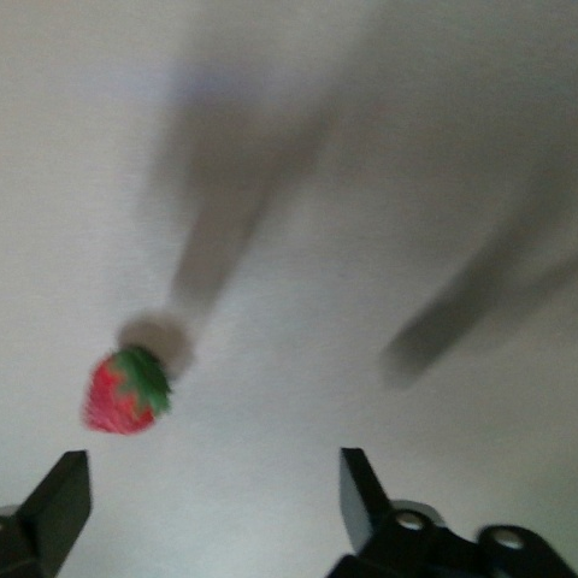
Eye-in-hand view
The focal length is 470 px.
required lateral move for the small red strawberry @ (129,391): left
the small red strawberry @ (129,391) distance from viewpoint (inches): 7
